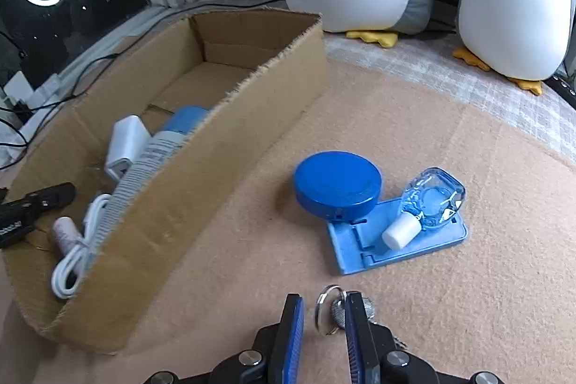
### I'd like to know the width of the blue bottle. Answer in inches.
Maybe 1.0 inches.

